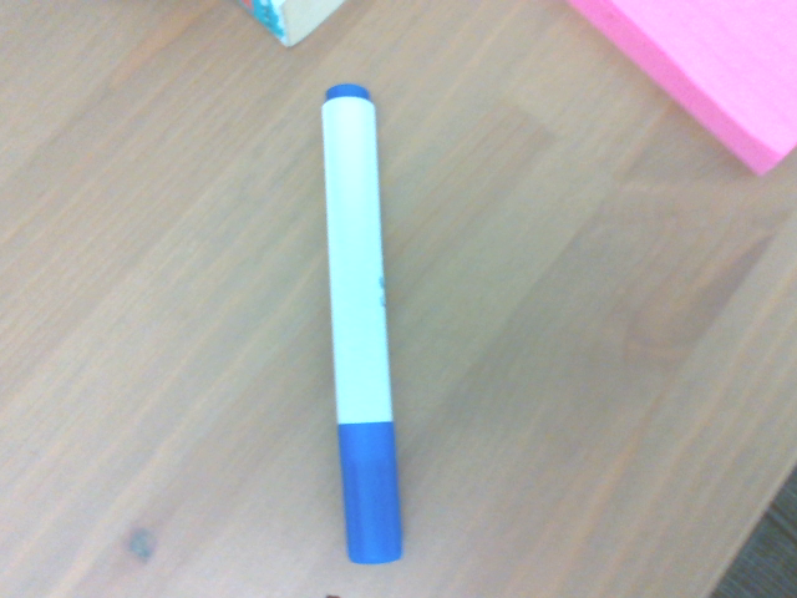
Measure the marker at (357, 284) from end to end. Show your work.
Real size ~ 13.2 cm
Edges: (345, 84), (375, 563)
Apparent size = sqrt((375 - 345)**2 + (563 - 84)**2) = 480 px
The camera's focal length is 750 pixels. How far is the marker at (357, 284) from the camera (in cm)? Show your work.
Depth = focal length * real size / apparent size = 750 * 13.2 / 480 = 20.6 cm
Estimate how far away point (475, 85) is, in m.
0.235
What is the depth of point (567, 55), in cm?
23.8
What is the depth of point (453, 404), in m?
0.216
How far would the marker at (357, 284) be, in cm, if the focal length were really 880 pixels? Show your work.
Depth = focal length * real size / apparent size = 880 * 13.2 / 480 = 24.2 cm
